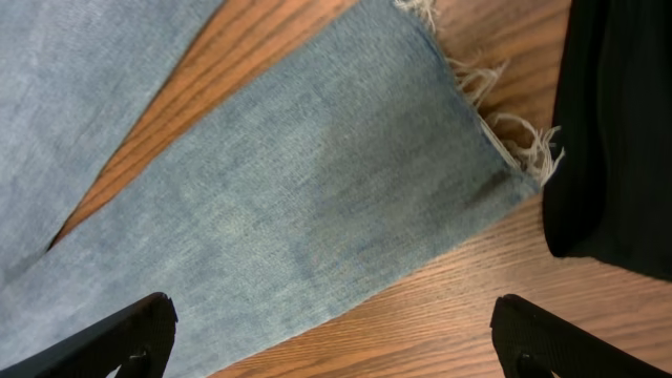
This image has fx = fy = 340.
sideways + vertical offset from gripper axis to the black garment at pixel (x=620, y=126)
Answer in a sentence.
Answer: To face the black garment at pixel (x=620, y=126) head-on, the hand should translate 4.9 in right and 1.4 in up.
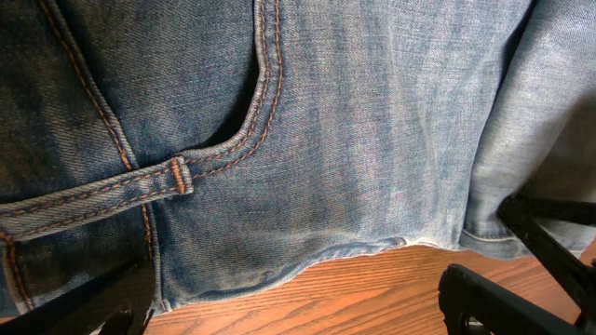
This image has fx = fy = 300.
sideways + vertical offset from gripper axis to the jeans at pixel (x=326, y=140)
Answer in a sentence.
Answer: To face the jeans at pixel (x=326, y=140) head-on, the hand should translate 0.5 in right and 1.0 in up.
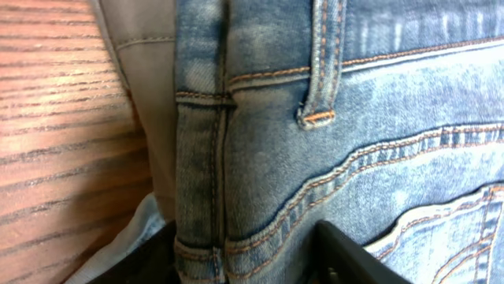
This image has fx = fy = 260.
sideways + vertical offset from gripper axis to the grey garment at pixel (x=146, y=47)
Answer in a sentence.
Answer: To face the grey garment at pixel (x=146, y=47) head-on, the hand should translate 1.4 in left and 2.5 in up.
